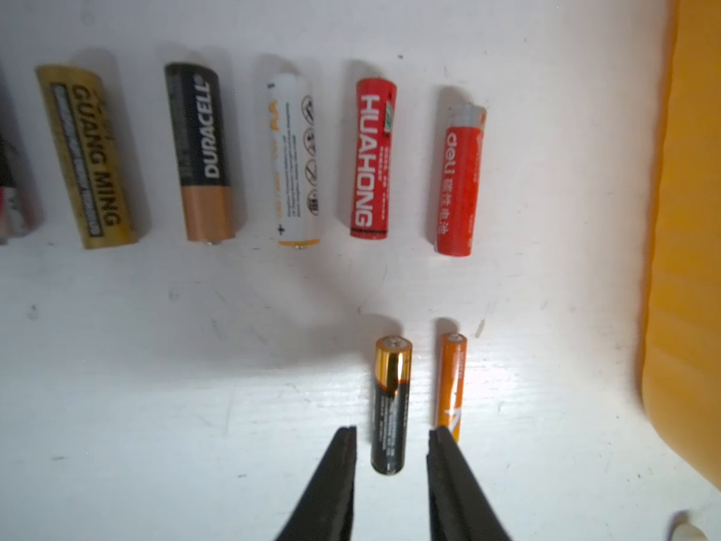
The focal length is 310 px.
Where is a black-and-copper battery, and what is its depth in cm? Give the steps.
Location: (391, 404)
Opposite edges: (385, 475), (394, 335)
Apparent size = √((394 - 385)² + (475 - 335)²) = 140 px
True size ≈ 5.0 cm
Distance from the camera = focal length × true size / apparent size = 310 × 5.0 / 140 = 11.1 cm
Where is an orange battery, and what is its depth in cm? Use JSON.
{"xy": [452, 381], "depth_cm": 11.9}
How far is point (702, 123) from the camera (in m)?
0.107
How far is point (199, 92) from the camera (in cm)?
8.7
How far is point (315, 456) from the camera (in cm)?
12.5
